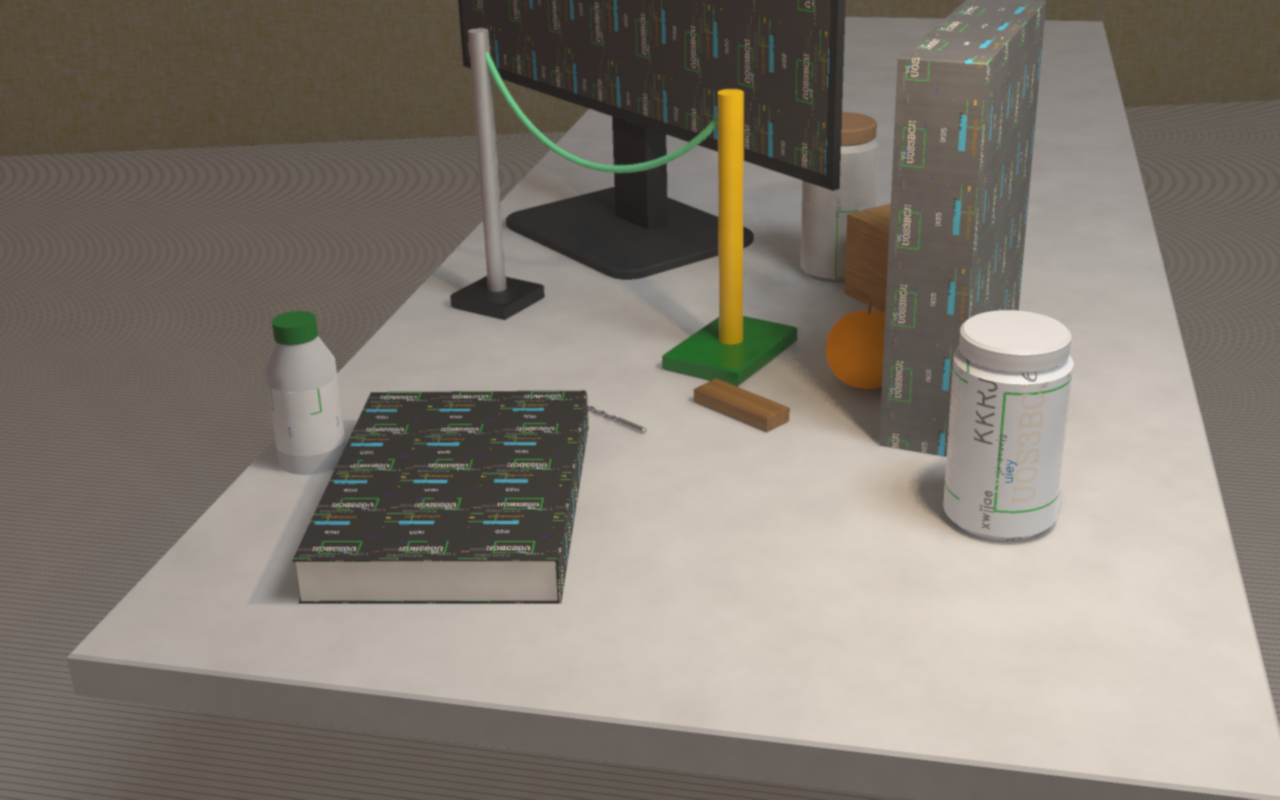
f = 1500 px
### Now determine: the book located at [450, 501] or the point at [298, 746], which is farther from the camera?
My answer is the point at [298, 746].

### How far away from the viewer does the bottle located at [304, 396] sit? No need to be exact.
Estimated at 103 centimeters.

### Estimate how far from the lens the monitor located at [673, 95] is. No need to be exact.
I'd estimate 136 centimeters.

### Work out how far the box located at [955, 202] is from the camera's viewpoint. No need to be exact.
97 centimeters from the camera.

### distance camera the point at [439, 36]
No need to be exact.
394 centimeters from the camera.

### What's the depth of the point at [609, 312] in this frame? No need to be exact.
Maybe 131 centimeters.

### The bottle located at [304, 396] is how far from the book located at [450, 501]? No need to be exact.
~15 centimeters

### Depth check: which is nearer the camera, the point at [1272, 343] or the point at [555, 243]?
Going with the point at [555, 243].

